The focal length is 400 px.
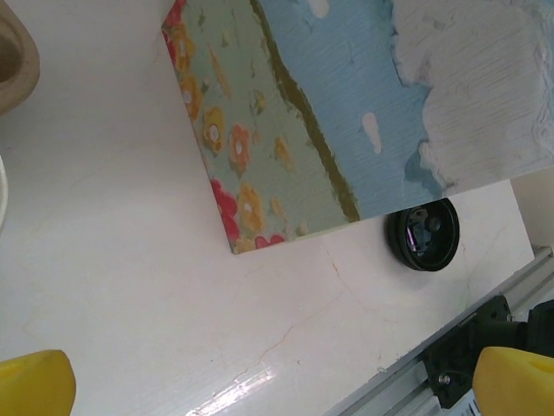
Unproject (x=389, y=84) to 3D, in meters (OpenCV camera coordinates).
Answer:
(0.050, -0.055, 0.182)

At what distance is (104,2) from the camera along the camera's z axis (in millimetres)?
323

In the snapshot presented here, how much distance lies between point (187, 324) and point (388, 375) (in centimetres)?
23.4

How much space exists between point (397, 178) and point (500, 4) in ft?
0.25

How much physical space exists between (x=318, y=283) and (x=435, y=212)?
0.18 meters

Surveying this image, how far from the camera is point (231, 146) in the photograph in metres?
0.30

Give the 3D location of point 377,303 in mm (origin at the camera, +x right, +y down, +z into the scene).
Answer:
(108, 102, 430)

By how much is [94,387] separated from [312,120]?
0.22m

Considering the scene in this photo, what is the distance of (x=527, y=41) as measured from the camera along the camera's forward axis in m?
0.14

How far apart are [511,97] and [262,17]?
143 millimetres

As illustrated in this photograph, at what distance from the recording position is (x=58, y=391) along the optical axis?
86 millimetres

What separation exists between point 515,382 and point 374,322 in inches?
14.06

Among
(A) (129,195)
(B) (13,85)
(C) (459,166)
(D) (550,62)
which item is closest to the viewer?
(D) (550,62)

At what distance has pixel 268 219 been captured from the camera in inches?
11.05

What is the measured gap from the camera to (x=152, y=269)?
299 mm

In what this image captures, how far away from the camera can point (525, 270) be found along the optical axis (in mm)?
640

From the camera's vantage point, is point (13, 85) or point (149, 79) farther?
point (149, 79)

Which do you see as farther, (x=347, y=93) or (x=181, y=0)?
(x=181, y=0)

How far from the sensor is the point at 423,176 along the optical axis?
17.6 centimetres

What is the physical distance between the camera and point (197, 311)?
313 millimetres

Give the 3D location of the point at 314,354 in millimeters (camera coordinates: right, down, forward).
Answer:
(34, 136, 368)

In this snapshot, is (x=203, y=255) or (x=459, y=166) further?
(x=203, y=255)

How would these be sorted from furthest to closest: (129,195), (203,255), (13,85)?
(203,255), (129,195), (13,85)
